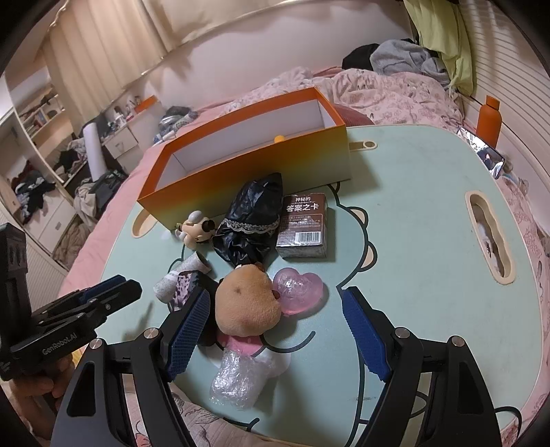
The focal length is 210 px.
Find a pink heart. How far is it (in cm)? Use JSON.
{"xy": [299, 291], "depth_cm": 15.2}
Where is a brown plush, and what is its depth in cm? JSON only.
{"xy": [248, 303], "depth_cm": 13.7}
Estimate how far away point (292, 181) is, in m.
0.21
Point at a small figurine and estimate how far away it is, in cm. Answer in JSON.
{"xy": [196, 229], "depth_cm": 20.4}
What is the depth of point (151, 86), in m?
1.14
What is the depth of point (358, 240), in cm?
17.3
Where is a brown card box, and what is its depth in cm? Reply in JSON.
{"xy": [303, 227], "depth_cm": 17.3}
